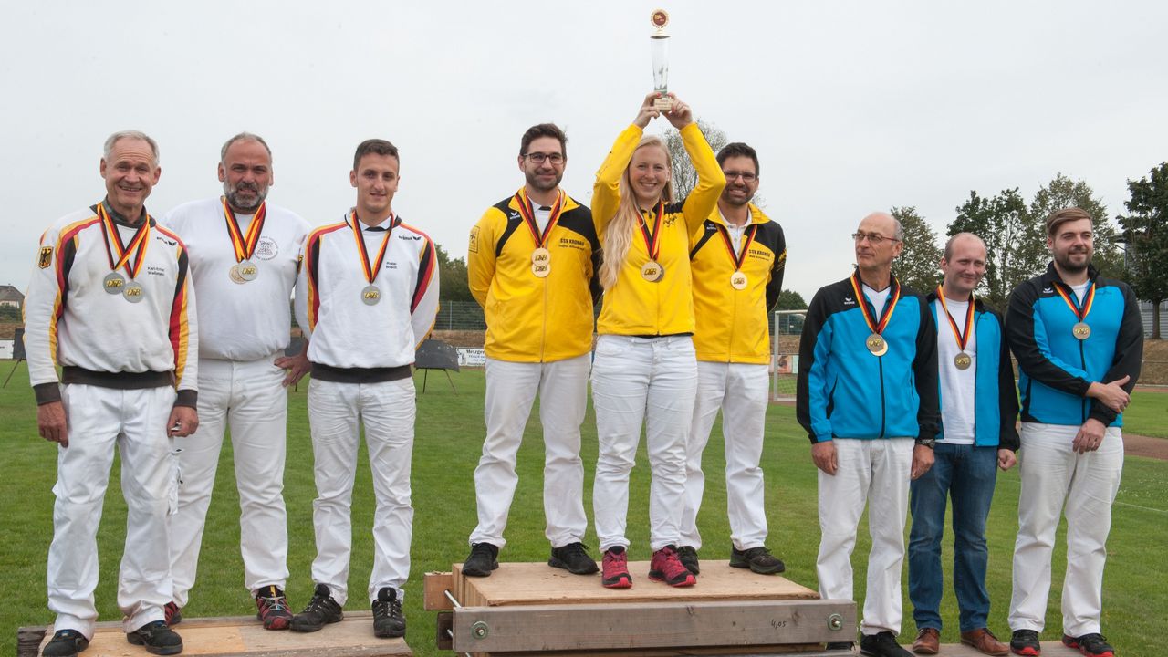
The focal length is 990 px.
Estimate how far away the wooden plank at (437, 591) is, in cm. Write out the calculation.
Opposite edges: (437, 572), (437, 611)
True span ≈ 21.8 cm
Apparent span = 611 - 572 = 39 px
Distance from the camera = focal length · true span / apparent span = 990 · 21.8 / 39 = 553.4 cm
